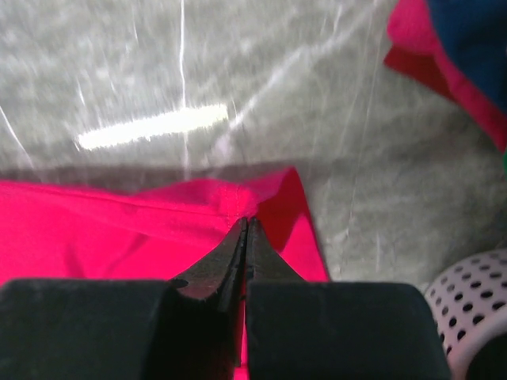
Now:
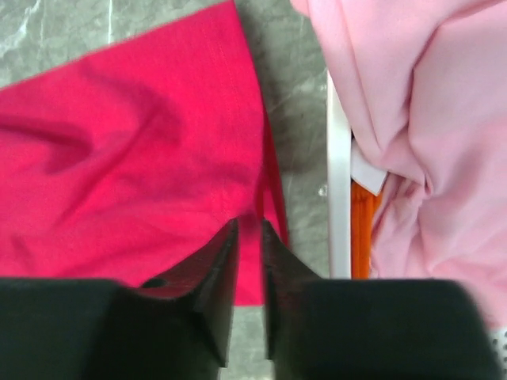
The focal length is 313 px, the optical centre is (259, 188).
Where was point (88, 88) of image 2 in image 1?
hidden
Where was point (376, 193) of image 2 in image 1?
out of view
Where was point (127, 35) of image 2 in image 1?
hidden
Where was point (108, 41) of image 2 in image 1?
hidden
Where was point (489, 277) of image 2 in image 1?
out of view
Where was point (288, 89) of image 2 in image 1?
hidden
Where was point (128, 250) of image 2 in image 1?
out of view
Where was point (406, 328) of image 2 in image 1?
on the gripper
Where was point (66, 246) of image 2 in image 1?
out of view
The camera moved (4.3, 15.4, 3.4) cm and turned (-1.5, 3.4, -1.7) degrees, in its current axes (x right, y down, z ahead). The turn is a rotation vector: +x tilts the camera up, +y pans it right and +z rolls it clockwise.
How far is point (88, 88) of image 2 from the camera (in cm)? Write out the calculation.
Same point in image 1: hidden, so can't triangulate
Depth ≈ 20.7 cm
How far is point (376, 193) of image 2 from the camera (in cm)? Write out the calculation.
Same point in image 1: out of view, so can't triangulate
Depth ≈ 15.0 cm
